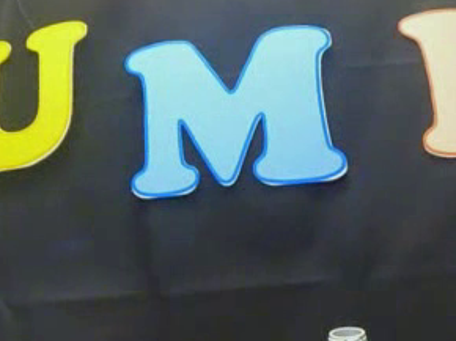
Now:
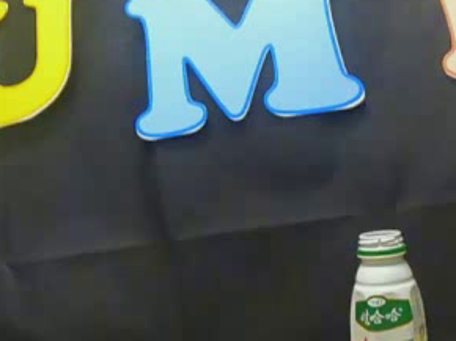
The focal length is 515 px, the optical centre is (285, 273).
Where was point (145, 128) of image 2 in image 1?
[140, 187]
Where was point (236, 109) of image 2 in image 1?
[227, 175]
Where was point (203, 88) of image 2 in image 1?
[196, 152]
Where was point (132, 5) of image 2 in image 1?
[132, 61]
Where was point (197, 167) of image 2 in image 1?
[187, 226]
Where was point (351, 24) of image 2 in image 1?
[340, 95]
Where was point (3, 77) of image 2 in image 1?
[6, 121]
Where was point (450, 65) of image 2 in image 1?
[430, 141]
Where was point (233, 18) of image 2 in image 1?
[228, 82]
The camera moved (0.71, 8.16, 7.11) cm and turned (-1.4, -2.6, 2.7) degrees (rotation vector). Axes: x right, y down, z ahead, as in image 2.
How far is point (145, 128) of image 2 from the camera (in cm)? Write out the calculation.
In image 1: (140, 187)
Lens distortion: too large to triangulate
Estimated depth ≈ 73.2 cm
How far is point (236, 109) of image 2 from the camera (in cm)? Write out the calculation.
In image 1: (227, 175)
Lens distortion: too large to triangulate
Estimated depth ≈ 71.6 cm
